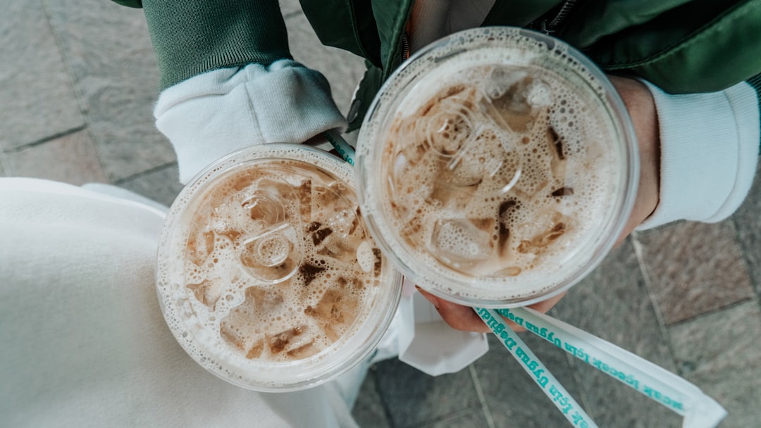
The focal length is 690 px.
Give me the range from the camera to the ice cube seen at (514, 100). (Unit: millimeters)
246 mm
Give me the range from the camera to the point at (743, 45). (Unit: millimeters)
241 mm
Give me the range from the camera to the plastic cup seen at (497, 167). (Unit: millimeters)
246 mm
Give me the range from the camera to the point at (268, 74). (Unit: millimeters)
286 mm
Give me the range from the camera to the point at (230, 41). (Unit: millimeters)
293 mm
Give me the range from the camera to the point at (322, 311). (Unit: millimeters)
272 mm
